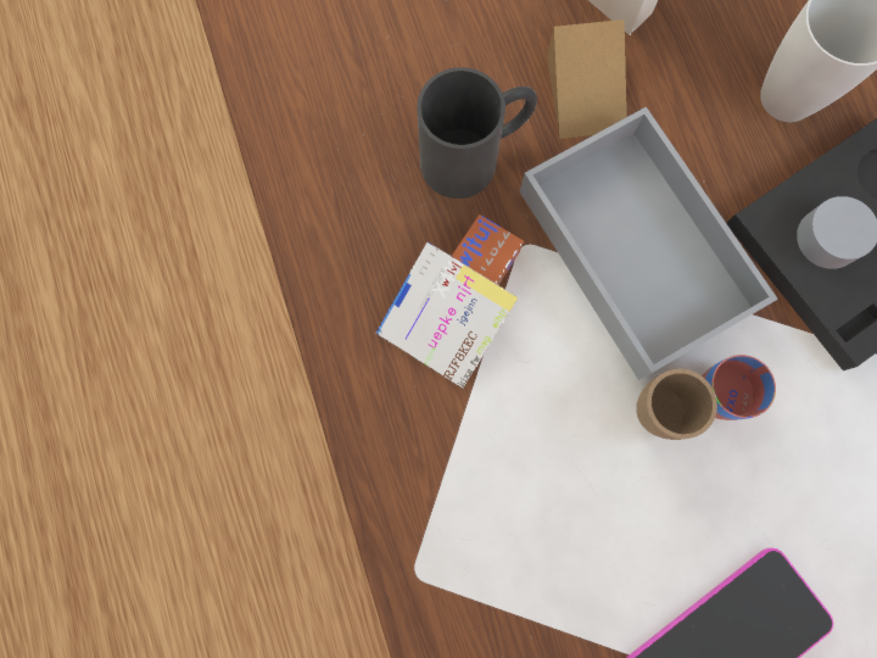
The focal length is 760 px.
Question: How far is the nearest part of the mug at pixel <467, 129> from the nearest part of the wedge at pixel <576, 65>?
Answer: 4.0 cm

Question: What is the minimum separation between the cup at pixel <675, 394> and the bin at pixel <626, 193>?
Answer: 0.4 cm

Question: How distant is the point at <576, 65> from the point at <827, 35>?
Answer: 21.1 cm

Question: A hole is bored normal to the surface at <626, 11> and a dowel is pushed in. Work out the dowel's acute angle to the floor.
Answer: 0 deg

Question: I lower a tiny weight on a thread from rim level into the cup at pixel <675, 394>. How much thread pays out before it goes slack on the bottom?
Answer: 5.2 cm

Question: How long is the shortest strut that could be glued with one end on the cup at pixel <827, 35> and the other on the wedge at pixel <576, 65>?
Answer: 12.0 cm

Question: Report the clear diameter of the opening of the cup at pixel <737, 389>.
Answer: 4.7 cm

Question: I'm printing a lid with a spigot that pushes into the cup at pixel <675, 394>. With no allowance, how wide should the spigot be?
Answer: 4.6 cm

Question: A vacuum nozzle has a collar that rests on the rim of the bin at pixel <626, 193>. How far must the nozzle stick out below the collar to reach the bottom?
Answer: 3.6 cm

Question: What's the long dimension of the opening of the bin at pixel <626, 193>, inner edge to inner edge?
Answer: 18.3 cm

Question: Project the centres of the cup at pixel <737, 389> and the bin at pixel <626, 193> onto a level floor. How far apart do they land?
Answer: 14.1 cm

